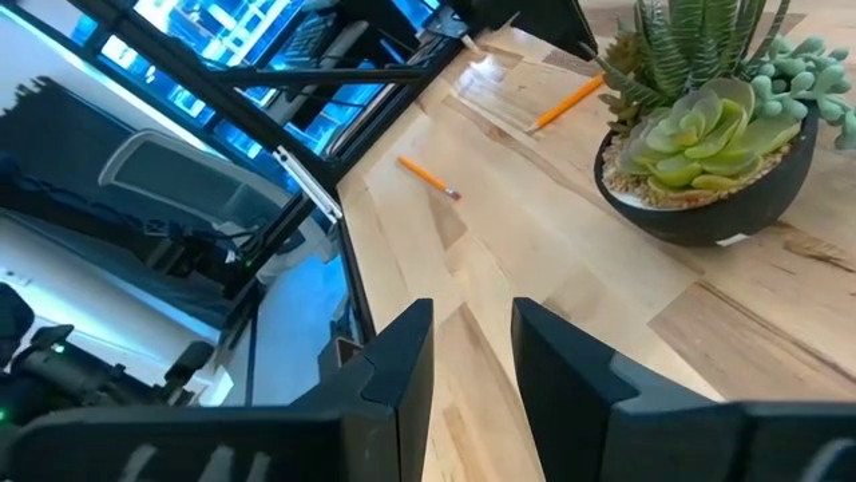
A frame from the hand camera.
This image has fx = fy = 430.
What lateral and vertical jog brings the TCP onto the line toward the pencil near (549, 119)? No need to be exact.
You point straight at the pencil near (549, 119) after moving 10 cm to the right and 2 cm up.
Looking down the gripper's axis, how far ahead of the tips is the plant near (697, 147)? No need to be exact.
Ignoring sideways offset, the plant near (697, 147) is ahead of the fingertips along the tool axis by 10 cm.
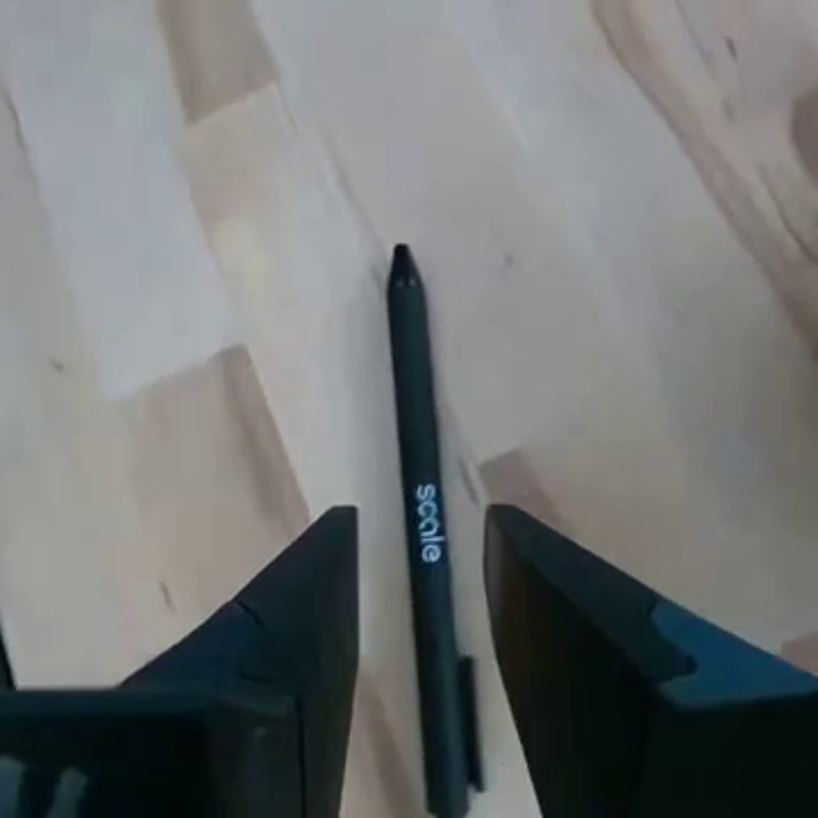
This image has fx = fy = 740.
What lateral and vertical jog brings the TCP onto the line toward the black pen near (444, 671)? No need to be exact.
You point straight at the black pen near (444, 671) after moving 1 cm to the right and 6 cm down.
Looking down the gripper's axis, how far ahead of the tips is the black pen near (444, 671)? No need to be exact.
Ignoring sideways offset, the black pen near (444, 671) is ahead of the fingertips along the tool axis by 4 cm.
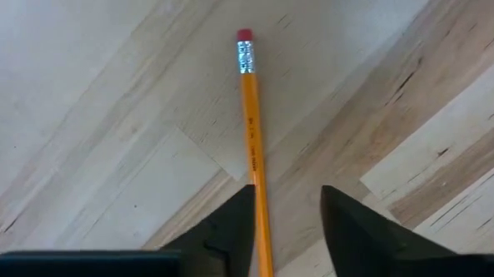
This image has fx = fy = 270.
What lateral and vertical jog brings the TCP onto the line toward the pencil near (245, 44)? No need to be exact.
You point straight at the pencil near (245, 44) after moving 2 cm to the left and 6 cm up.
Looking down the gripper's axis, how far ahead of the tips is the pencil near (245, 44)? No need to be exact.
Ignoring sideways offset, the pencil near (245, 44) is ahead of the fingertips along the tool axis by 4 cm.
